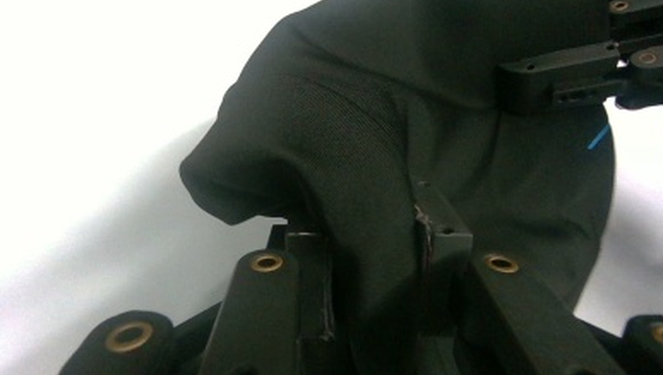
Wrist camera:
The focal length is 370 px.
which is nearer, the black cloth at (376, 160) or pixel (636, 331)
pixel (636, 331)
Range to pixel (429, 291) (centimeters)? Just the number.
7.8
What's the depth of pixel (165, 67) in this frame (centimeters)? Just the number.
21.6
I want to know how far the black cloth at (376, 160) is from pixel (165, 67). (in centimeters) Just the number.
18.0
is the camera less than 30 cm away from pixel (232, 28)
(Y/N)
Y
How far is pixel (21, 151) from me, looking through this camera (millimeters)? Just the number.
166
